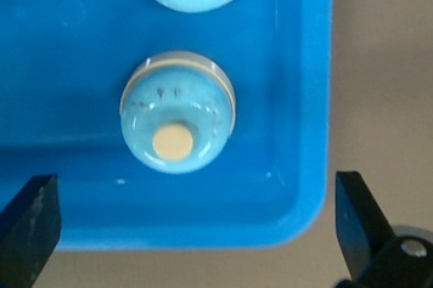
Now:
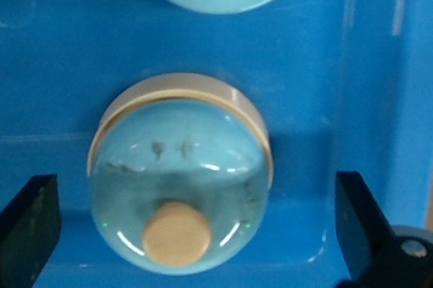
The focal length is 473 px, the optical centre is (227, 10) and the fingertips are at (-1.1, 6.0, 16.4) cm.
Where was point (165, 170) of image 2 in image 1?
[165, 104]
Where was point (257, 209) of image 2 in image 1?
[223, 128]
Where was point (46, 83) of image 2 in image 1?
[94, 59]
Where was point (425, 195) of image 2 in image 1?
[326, 114]
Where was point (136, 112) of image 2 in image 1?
[149, 73]
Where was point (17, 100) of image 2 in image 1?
[76, 70]
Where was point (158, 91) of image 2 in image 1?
[161, 61]
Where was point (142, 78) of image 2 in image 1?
[152, 54]
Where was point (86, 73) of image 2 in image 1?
[118, 52]
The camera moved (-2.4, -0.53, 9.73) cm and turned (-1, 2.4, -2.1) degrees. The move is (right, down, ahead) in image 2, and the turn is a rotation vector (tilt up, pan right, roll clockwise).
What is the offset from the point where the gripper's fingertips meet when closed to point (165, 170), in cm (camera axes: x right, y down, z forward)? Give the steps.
Same point in image 1: (165, 104)
Lens distortion: small
Without the rotation = (165, 104) rotated by (1, -2.4, 2.1) degrees = (142, 93)
Parallax in y = 93 - 170 = -77 px
Pixels from centre = 93 - 10 = 83 px
Depth = (focal length × move down - pixels from centre × move ahead) / parallax = (473 × (-0.53) - 83 × 9.73) / (-77) = (-250.69 - 807.59) / (-77) = -1058.28 / (-77) = 13.7 cm
Right of the camera = (x - centre x) × depth / focal length = (165 - 227) × 13.7 / 473 = -1.8 cm
Down from the camera = (y - centre y) × depth / focal length = (170 - 10) × 13.7 / 473 = 4.6 cm
Offset = (right, down, depth) - fingertips = (-1.8, 4.6, 13.7) - (-1.1, 6.0, 16.4) = (-0.7, -1.4, -2.7) cm
Would the fingertips close on that exact spot? maybe
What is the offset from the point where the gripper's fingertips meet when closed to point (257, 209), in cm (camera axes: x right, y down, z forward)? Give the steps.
Same point in image 1: (223, 128)
Lens distortion: small
Without the rotation = (223, 128) rotated by (1, -2.4, 2.1) degrees = (199, 119)
Parallax in y = 119 - 209 = -90 px
Pixels from centre = 119 - 10 = 109 px
Depth = (focal length × move down - pixels from centre × move ahead) / parallax = (473 × (-0.53) - 109 × 9.73) / (-90) = (-250.69 - 1060.57) / (-90) = -1311.26 / (-90) = 14.6 cm
Right of the camera = (x - centre x) × depth / focal length = (257 - 227) × 14.6 / 473 = 0.9 cm
Down from the camera = (y - centre y) × depth / focal length = (209 - 10) × 14.6 / 473 = 6.1 cm
Offset = (right, down, depth) - fingertips = (0.9, 6.1, 14.6) - (-1.1, 6.0, 16.4) = (2.0, 0.1, -1.8) cm
Would the fingertips close on that exact spot? yes
